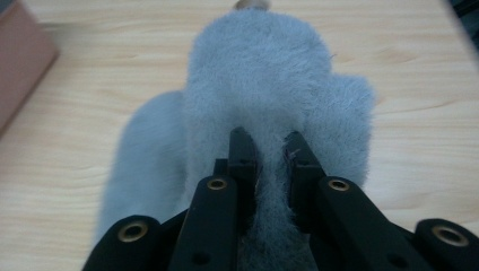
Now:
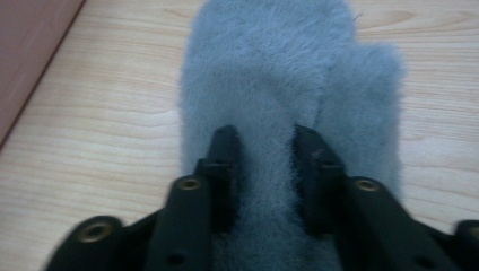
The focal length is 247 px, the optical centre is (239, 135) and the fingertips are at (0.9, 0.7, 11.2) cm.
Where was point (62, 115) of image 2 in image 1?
[9, 173]
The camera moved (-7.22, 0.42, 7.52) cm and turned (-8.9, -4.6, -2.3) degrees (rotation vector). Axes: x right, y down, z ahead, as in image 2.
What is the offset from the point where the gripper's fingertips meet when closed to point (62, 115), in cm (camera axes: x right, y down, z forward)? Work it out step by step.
Same point in image 1: (9, 173)
Lens distortion: small
Corrected for the turn = (9, 173) rotated by (8.9, 4.6, 2.3) degrees = (45, 125)
Parallax in x = 45 - 62 = -17 px
Pixels from centre = 45 - 239 = -194 px
Depth = (focal length * move right - pixels from centre * move ahead) / parallax = (247 * (-7.22) - (-194) * 7.52) / (-17) = (-1783.34 - (-1458.88)) / (-17) = -324.46 / (-17) = 19.1 cm
Right of the camera = (x - centre x) * depth / focal length = (62 - 239) * 19.1 / 247 = -13.7 cm
Down from the camera = (y - centre y) * depth / focal length = (115 - 135) * 19.1 / 247 = -1.5 cm
Offset = (right, down, depth) - fingertips = (-13.7, -1.5, 19.1) - (0.9, 0.7, 11.2) = (-14.6, -2.2, 7.9) cm
Between the fingers? no
